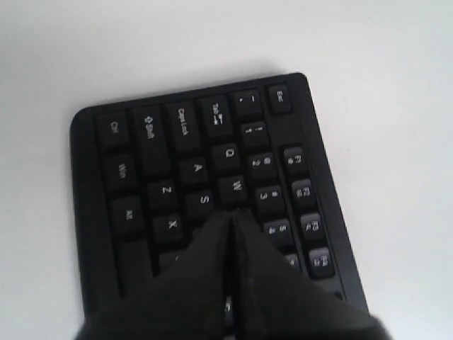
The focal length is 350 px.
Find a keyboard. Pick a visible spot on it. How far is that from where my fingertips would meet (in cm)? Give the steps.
Where the fingertips would meet: at (230, 254), depth ~ 12.0 cm
Keyboard: at (161, 161), depth ~ 19.4 cm
Ahead = object depth - fingertip depth = 19.4 - 12.0 = 7.4 cm
Right of the fingertips ~ -3.8 cm
Down from the fingertips ~ -3.1 cm
Total distance = sqrt(ahead**2 + right**2 + down**2) = sqrt(7.4**2 + (-3.8)**2 + (-3.1)**2) = 8.9 cm
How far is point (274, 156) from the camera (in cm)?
20.0
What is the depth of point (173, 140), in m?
0.197
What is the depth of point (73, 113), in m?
0.215
